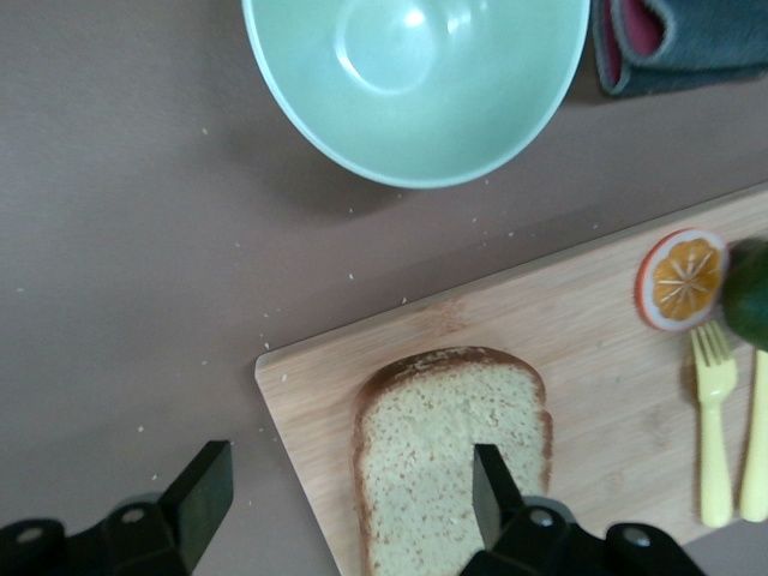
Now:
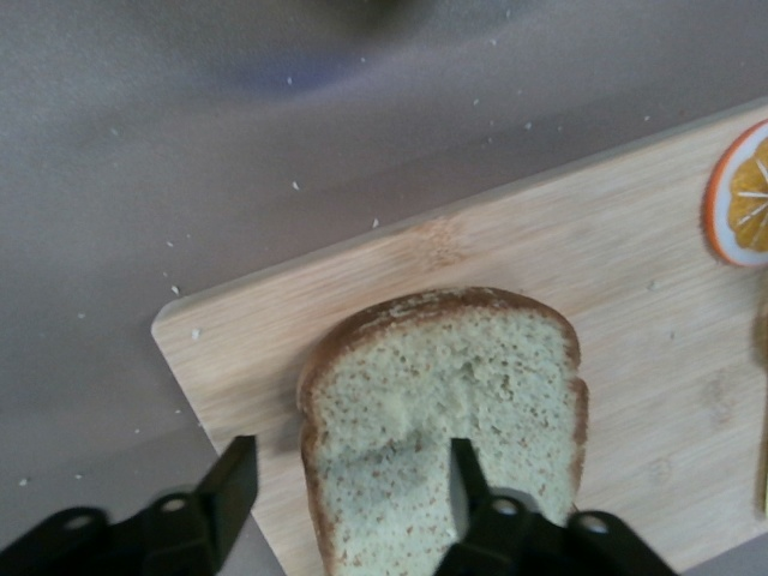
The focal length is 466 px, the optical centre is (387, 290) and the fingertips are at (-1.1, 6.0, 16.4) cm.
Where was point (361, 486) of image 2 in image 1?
[392, 484]
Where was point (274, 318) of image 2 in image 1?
[336, 367]
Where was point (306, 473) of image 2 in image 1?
[355, 474]
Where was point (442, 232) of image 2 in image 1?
[450, 309]
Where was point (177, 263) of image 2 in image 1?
[269, 328]
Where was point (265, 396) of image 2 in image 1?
[327, 420]
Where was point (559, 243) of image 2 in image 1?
[532, 315]
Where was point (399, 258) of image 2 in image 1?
[420, 327]
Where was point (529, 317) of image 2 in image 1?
[509, 369]
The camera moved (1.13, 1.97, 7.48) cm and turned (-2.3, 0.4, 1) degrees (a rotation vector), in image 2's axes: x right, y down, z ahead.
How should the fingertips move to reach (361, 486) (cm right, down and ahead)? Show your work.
In image 1: (392, 484)
Lens distortion: small
Without the rotation = (392, 484) rotated by (2.3, -0.4, -1) degrees = (392, 462)
Disparity in x = 392 - 361 = 31 px
Pixels from centre = 392 - 387 = 5 px
Depth = (focal length · move right - pixels from centre · move ahead) / disparity = (466 · 1.13 - 5 · 7.48) / 31 = (526.58 - 37.4) / 31 = 489.18 / 31 = 15.8 cm
Right of the camera = (x - centre x) · depth / focal length = (361 - 387) · 15.8 / 466 = -0.9 cm
Down from the camera = (y - centre y) · depth / focal length = (486 - 290) · 15.8 / 466 = 6.6 cm
Offset = (right, down, depth) - fingertips = (-0.9, 6.6, 15.8) - (-1.1, 6.0, 16.4) = (0.2, 0.6, -0.6) cm
Between the fingers? yes
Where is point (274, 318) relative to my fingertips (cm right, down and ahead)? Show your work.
In image 1: (336, 367)
Lens distortion: small
Without the rotation = (336, 367) rotated by (2.3, -0.4, -1) degrees = (334, 349)
Disparity in x = 334 - 274 = 60 px
Pixels from centre = 334 - 387 = -53 px
Depth = (focal length · move right - pixels from centre · move ahead) / disparity = (466 · 1.13 - (-53) · 7.48) / 60 = (526.58 - (-396.44)) / 60 = 923.02 / 60 = 15.4 cm
Right of the camera = (x - centre x) · depth / focal length = (274 - 387) · 15.4 / 466 = -3.7 cm
Down from the camera = (y - centre y) · depth / focal length = (318 - 290) · 15.4 / 466 = 0.9 cm
Offset = (right, down, depth) - fingertips = (-3.7, 0.9, 15.4) - (-1.1, 6.0, 16.4) = (-2.6, -5.1, -1.0) cm
Between the fingers? no
